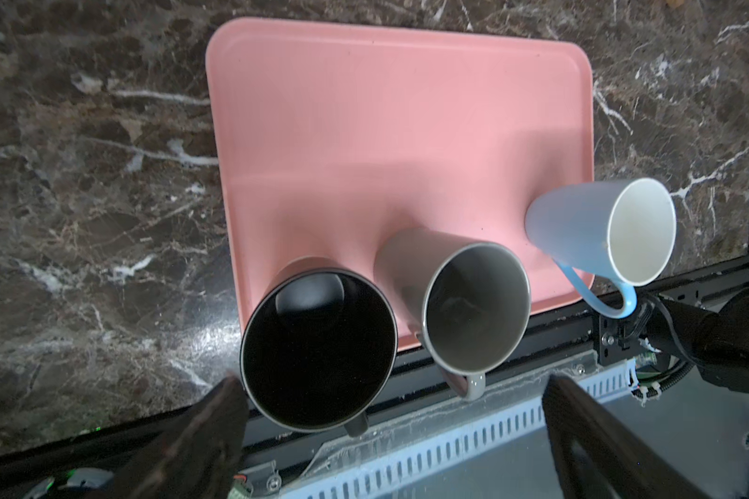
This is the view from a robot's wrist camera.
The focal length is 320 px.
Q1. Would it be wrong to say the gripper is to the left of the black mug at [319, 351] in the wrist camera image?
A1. yes

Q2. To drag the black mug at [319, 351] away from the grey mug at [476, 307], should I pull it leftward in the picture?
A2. yes

